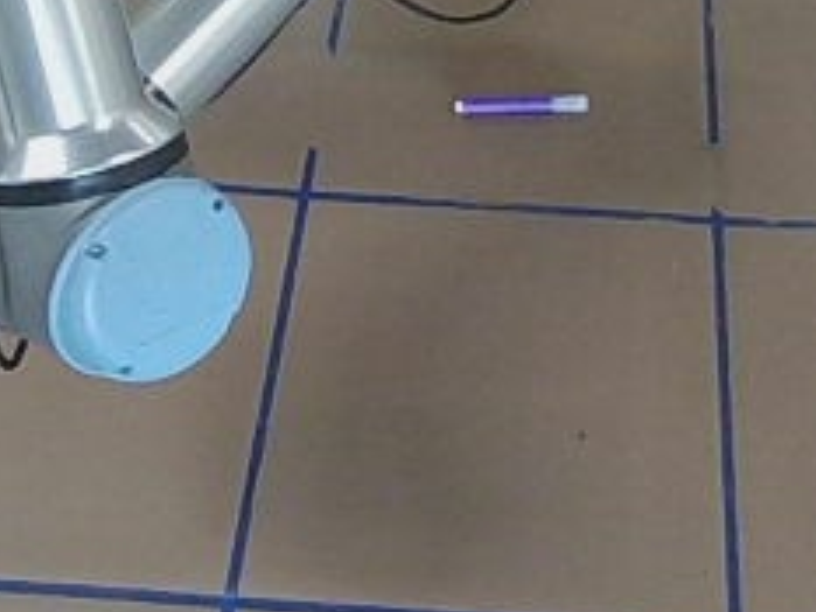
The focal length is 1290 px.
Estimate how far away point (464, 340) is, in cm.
116.4
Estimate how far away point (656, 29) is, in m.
1.386
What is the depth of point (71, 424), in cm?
111.4
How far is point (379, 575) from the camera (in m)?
1.038
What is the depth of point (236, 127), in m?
1.307
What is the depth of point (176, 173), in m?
0.700
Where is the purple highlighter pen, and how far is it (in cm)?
(544, 106), 131.8 cm
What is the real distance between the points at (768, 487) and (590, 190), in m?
0.339
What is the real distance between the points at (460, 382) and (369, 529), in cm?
15.4
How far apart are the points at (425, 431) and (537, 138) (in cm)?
34.5
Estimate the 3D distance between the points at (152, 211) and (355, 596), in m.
0.465
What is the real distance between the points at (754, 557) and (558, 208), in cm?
38.2
